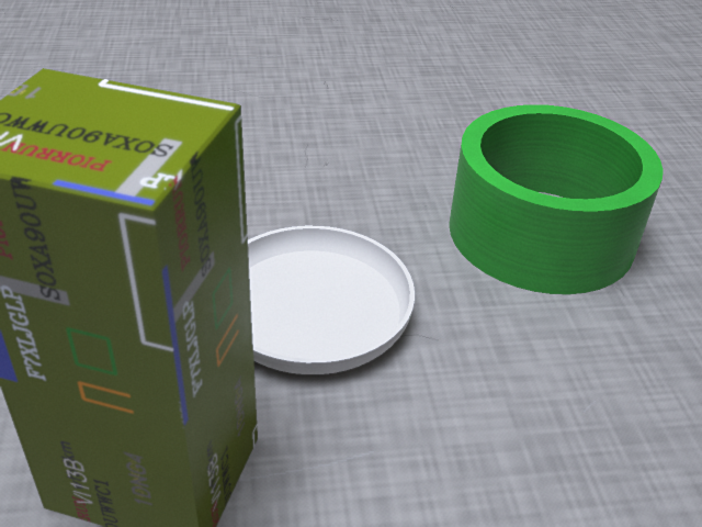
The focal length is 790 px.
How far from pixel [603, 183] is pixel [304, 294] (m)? 0.170
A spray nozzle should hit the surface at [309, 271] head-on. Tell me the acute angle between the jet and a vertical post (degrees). 0
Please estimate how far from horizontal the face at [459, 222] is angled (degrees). 90
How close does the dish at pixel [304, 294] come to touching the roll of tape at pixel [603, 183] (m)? 0.040
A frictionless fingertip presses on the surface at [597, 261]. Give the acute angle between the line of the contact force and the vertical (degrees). 90
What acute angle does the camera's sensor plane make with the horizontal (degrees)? 50
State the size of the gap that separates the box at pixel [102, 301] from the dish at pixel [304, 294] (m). 0.029
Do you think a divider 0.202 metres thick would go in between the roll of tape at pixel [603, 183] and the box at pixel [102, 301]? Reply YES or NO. NO
